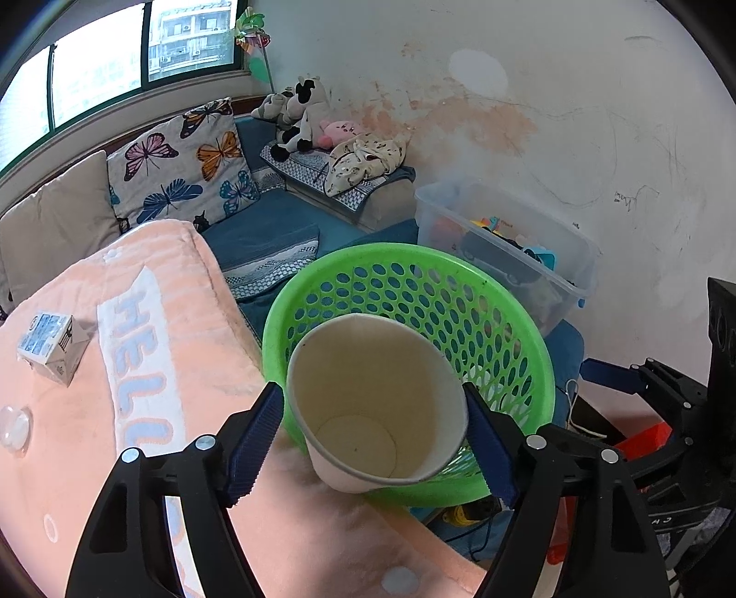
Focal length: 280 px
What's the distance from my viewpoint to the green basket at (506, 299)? 29.2 centimeters
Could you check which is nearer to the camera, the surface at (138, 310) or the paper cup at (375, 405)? the paper cup at (375, 405)
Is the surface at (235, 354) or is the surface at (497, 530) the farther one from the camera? the surface at (497, 530)
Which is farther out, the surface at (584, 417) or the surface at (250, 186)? the surface at (250, 186)
